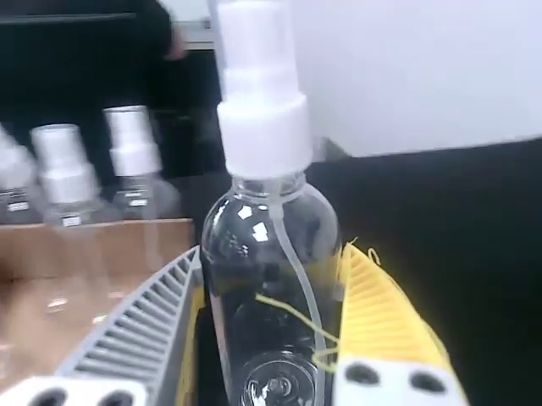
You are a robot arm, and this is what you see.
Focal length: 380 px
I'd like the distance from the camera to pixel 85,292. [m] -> 0.286
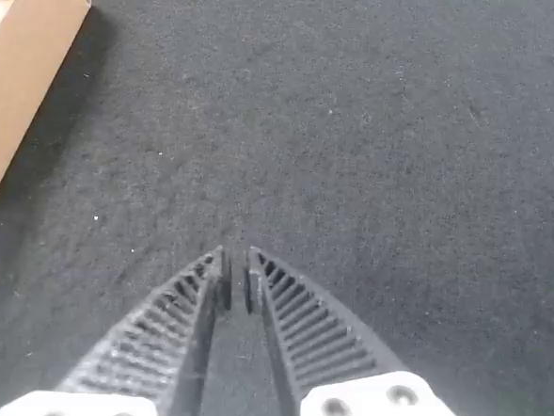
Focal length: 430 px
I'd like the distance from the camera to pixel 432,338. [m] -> 0.176
